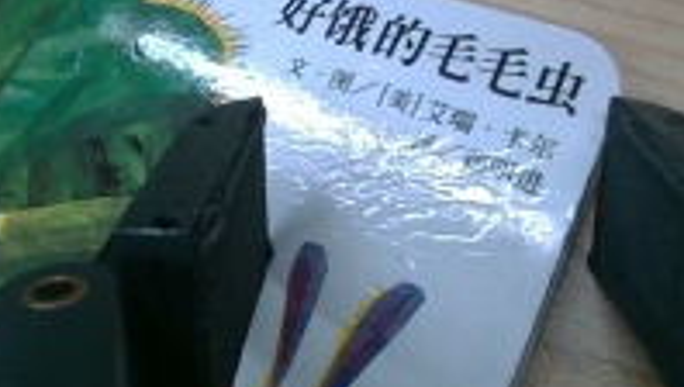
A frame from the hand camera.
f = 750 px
Tell me the distance from the viewpoint to the spot at column 464, row 101. I need it in cm.
Answer:
10.9
At what distance from the camera does the Chinese title seen at column 426, row 57 appear (cm)? (Use "absent" if it's out of view.)
Answer:
11.3
What's the distance from my viewpoint to the spot at column 8, row 1 (cm)?
Answer:
14.0
